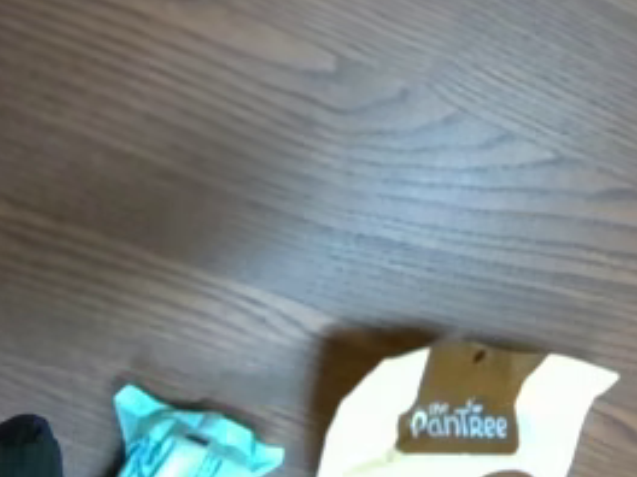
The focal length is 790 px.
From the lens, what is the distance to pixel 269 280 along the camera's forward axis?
405 mm

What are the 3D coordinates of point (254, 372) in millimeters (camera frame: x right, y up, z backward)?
(-30, -66, -409)

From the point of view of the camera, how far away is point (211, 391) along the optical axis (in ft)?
1.338

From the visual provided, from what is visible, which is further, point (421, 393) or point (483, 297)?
point (483, 297)

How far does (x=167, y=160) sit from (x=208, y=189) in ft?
0.077

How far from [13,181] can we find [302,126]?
13.4 cm

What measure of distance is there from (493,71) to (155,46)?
170mm

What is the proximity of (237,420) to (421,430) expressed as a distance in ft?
0.310

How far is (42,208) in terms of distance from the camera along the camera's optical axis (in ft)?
1.283

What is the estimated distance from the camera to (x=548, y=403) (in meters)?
0.385

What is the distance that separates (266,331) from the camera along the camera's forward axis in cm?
40.7

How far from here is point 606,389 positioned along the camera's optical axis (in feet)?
1.411

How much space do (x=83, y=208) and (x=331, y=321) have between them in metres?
0.131

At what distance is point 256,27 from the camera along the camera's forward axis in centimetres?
39.2

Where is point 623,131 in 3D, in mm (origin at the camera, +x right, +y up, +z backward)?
(171, 60, -416)

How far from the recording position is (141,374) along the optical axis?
40.4 cm

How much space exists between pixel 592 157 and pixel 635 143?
28mm

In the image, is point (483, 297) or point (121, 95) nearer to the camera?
point (121, 95)

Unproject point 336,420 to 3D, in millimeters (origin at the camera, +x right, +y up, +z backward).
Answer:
(10, -87, -388)

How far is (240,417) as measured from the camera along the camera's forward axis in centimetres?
41.1

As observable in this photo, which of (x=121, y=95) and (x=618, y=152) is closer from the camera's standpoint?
(x=121, y=95)
